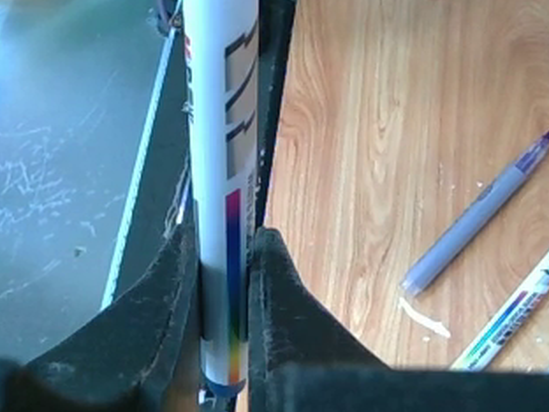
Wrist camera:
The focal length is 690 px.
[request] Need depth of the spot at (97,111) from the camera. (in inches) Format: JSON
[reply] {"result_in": 23.9}
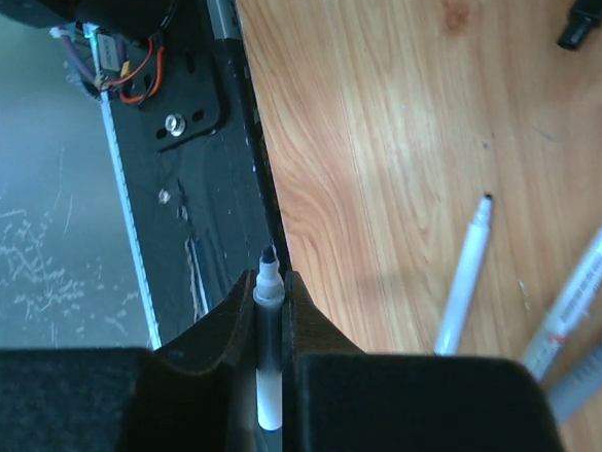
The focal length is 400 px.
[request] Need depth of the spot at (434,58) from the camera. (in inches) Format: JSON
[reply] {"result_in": 7.6}
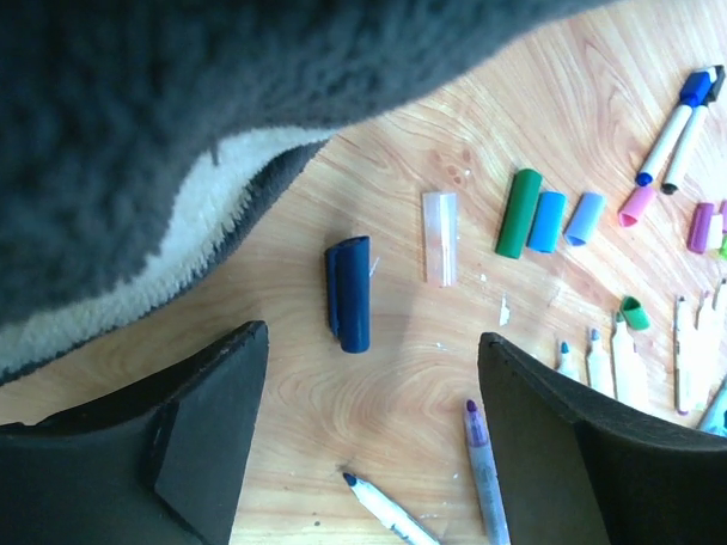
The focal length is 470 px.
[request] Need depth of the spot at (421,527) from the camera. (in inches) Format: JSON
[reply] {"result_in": 8.8}
